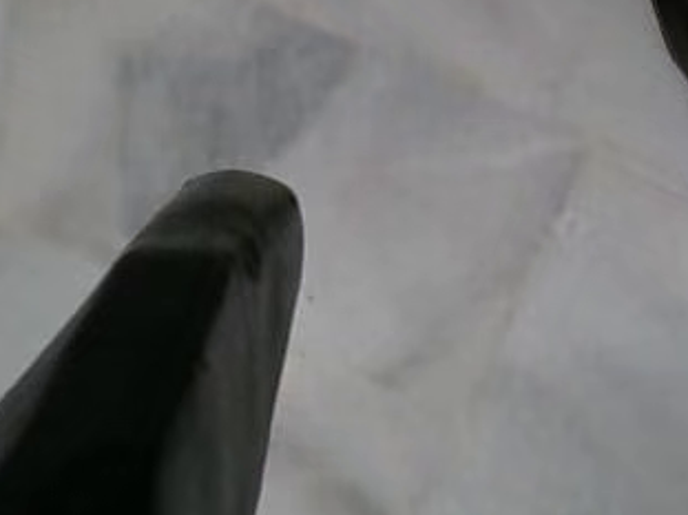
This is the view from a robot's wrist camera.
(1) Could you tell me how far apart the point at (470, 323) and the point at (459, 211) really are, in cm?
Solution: They're about 9 cm apart.
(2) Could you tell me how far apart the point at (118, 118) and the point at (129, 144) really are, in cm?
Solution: They're about 2 cm apart.
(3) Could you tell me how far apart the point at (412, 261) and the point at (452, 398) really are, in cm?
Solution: They're about 12 cm apart.
